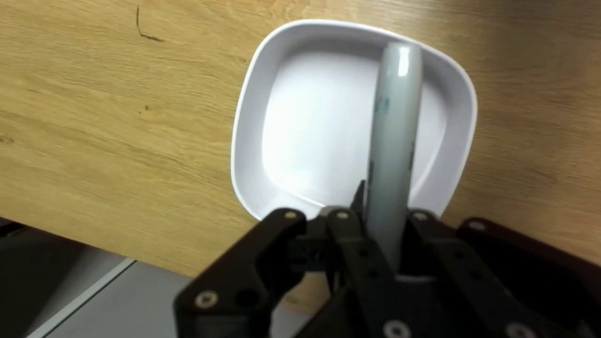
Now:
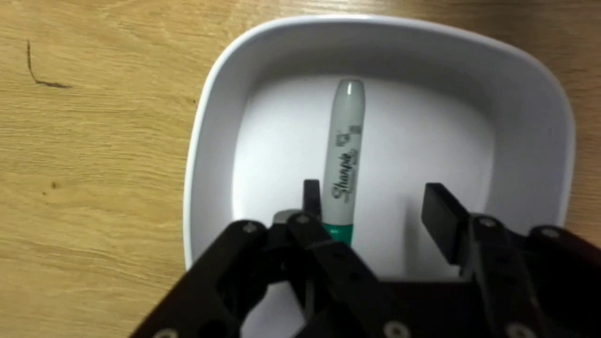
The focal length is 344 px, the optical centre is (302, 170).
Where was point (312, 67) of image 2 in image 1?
[327, 47]
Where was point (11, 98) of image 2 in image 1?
[123, 44]
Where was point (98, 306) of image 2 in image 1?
[168, 192]
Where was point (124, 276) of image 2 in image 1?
[186, 175]
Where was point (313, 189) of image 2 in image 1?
moved
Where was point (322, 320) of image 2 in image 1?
on the gripper
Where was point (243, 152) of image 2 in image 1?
[274, 100]
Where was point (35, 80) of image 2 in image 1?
[140, 34]
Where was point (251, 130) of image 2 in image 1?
[281, 86]
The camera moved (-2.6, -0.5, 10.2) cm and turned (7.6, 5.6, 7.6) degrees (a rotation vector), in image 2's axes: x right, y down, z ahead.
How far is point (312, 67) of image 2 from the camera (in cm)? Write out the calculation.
In image 1: (327, 47)
Lens distortion: small
Corrected for the turn = (327, 47) rotated by (-7.6, -5.6, -7.6) degrees = (280, 96)
Shift in x = 280 - 312 = -32 px
Pixels from centre = 280 - 302 = -22 px
Depth = (focal length · move right - pixels from centre · move ahead) / shift = (344 · (-2.6) - (-22) · 10.2) / (-32) = (-894.4 - (-224.4)) / (-32) = -670 / (-32) = 20.9 cm
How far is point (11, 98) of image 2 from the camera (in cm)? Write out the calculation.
In image 1: (123, 44)
Lens distortion: small
Corrected for the turn = (123, 44) rotated by (-7.6, -5.6, -7.6) degrees = (72, 115)
Shift in x = 72 - 11 = 61 px
Pixels from centre = 72 - 302 = -230 px
Depth = (focal length · move right - pixels from centre · move ahead) / shift = (344 · (-2.6) - (-230) · 10.2) / 61 = (-894.4 - (-2346)) / 61 = 1451.6 / 61 = 23.8 cm
